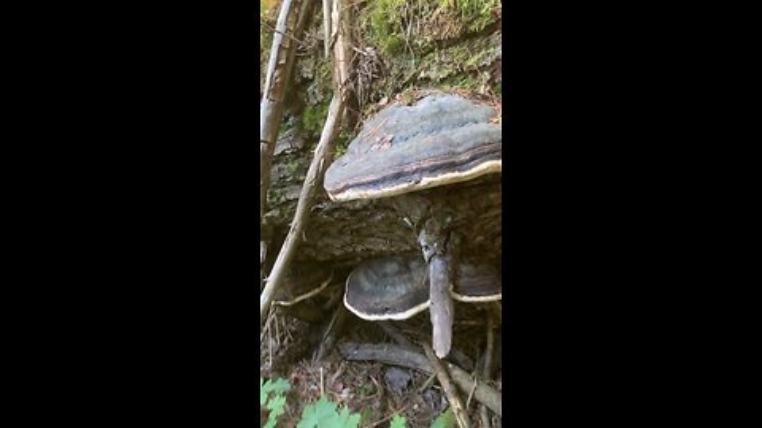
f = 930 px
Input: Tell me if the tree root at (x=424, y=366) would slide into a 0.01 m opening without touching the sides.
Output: no
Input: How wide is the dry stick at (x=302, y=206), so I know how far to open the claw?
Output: approx. 0.02 m
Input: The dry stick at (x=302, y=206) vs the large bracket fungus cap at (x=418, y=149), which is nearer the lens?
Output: the large bracket fungus cap
